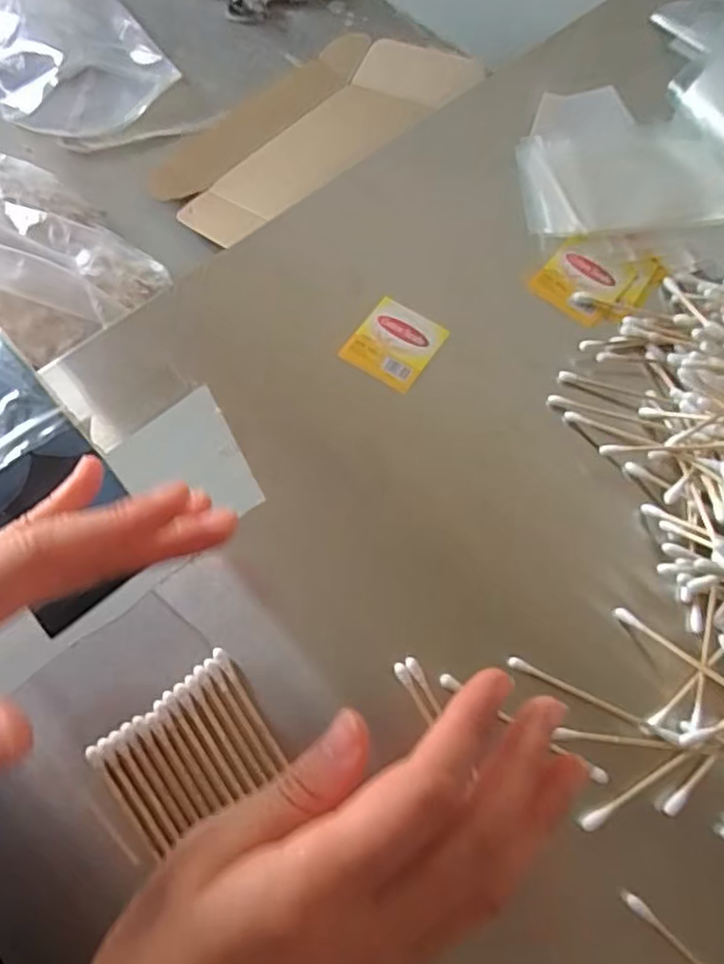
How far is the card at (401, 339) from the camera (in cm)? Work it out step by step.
Endpoints: (415, 312), (371, 377)
Physical size ≈ 3.9 cm
Size in pixels = √((415 - 371)² + (377 - 312)²) = 78 px
Focal length ≈ 640 px
Distance from the camera = focal length · physical size / size in pixels = 640 · 3.9 / 78 = 32.0 cm
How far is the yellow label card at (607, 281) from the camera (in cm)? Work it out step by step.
Endpoints: (532, 275), (667, 274)
Physical size ≈ 7.0 cm
Size in pixels = √((667 - 532)² + (275 - 274)²) = 135 px
Distance from the camera = focal length · physical size / size in pixels = 640 · 7.0 / 135 = 33.2 cm
